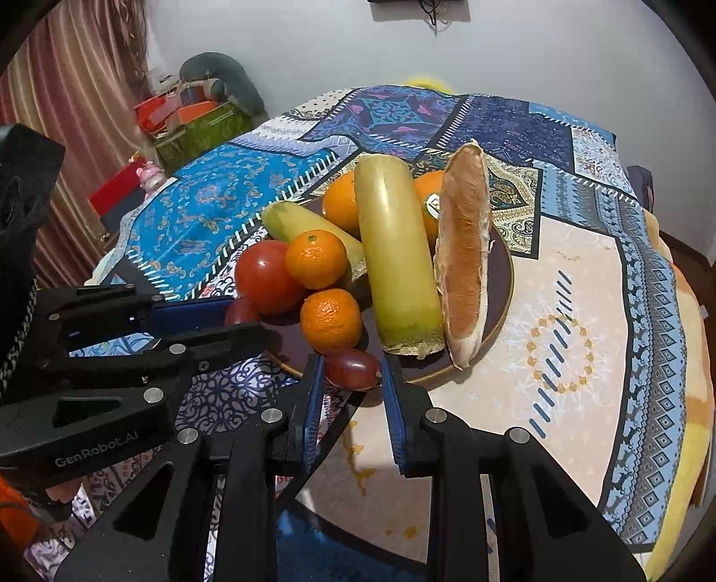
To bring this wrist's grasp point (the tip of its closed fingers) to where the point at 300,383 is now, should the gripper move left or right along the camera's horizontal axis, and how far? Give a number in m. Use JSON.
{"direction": "left", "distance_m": 0.019}

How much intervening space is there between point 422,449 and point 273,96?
1647 mm

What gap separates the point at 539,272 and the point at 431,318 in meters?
0.117

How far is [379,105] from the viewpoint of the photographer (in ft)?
1.295

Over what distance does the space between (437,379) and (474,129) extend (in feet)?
1.296

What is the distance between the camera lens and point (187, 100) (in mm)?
985

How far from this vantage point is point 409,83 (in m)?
0.941

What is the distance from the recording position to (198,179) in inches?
12.34

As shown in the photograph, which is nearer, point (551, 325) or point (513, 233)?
point (551, 325)

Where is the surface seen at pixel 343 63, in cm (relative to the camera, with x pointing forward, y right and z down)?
(94.7, -3.1, -108.4)

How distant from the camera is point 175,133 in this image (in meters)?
1.034

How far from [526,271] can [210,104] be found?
1599 mm

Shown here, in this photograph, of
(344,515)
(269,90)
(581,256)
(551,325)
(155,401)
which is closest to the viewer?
(155,401)

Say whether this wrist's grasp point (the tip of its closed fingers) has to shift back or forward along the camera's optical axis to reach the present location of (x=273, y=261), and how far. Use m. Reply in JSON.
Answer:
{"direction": "forward", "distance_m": 0.028}

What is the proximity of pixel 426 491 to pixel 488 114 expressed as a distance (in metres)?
0.522

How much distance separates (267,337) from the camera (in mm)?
131

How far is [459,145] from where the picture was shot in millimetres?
326

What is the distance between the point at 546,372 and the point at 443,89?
1258 millimetres

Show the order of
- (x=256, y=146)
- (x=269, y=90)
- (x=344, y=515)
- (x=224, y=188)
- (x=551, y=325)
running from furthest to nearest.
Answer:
1. (x=269, y=90)
2. (x=256, y=146)
3. (x=224, y=188)
4. (x=551, y=325)
5. (x=344, y=515)

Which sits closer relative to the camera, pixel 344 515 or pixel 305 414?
pixel 305 414

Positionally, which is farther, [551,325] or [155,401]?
[551,325]

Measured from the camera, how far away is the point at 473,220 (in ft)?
0.369

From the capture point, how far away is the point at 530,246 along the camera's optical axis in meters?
0.194

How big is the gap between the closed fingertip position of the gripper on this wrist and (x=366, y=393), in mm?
23

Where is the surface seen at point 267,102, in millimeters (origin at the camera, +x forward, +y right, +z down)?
(1218, -457, -1085)

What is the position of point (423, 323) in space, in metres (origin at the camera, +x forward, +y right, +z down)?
(0.129, 0.035, 0.013)

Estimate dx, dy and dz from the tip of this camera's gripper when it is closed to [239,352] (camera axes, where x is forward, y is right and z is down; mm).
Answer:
(-16, -49, -12)
